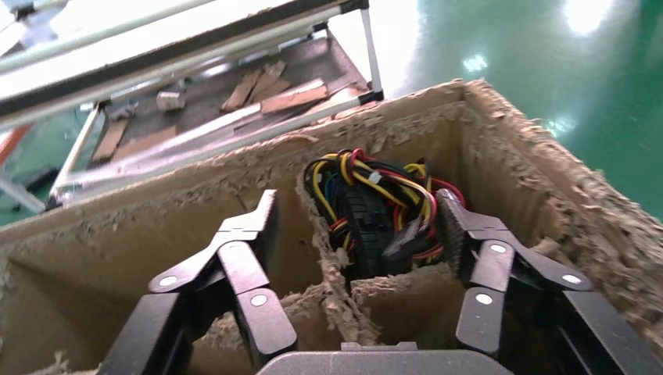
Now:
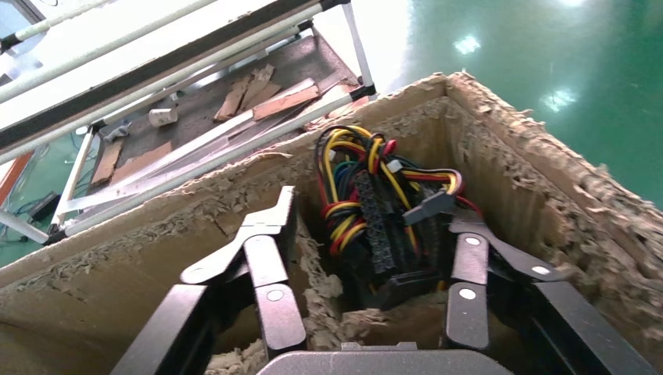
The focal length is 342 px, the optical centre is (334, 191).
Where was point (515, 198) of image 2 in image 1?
[518, 196]
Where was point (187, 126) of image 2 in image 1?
[193, 112]
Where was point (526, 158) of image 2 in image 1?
[532, 160]
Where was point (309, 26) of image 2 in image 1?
[324, 28]
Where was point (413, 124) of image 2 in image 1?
[431, 124]
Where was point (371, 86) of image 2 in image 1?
[380, 92]
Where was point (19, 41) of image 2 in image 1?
[35, 10]
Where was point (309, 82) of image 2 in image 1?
[319, 82]
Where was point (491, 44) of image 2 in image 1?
[498, 64]
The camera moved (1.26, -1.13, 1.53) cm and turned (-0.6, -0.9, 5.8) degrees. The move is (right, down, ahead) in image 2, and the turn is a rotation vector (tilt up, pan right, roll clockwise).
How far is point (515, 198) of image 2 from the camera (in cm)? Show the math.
Same point in image 1: (518, 196)
Lens distortion: small
With the camera's turn undone = (518, 196) rotated by (0.6, 0.9, -5.8) degrees = (524, 173)
Disparity in y = 173 - 198 = -25 px
Pixels from centre = 173 - 191 = -18 px
Depth = (focal length * move down - pixels from centre * move ahead) / disparity = (342 * (-1.13) - (-18) * 1.53) / (-25) = (-386.46 - (-27.54)) / (-25) = -358.92 / (-25) = 14.4 cm
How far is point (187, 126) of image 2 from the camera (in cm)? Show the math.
Same point in image 1: (193, 112)
Lens distortion: small
With the camera's turn undone = (193, 112) rotated by (0.6, 0.9, -5.8) degrees = (192, 123)
Disparity in x = 192 - 187 = 5 px, too small to triangulate
Depth by eye: about 136.2 cm
